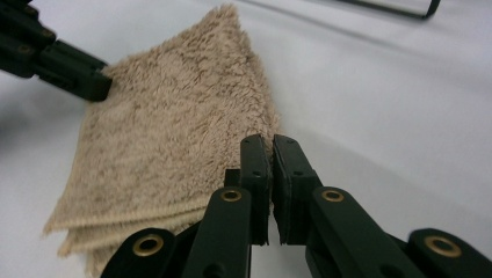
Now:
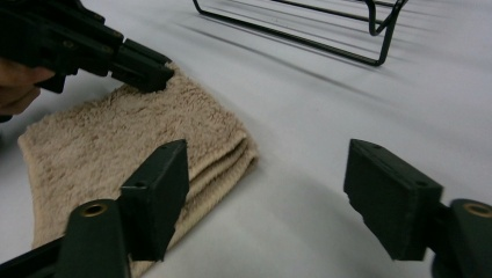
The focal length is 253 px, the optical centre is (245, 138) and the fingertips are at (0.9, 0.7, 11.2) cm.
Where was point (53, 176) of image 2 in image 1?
[93, 134]
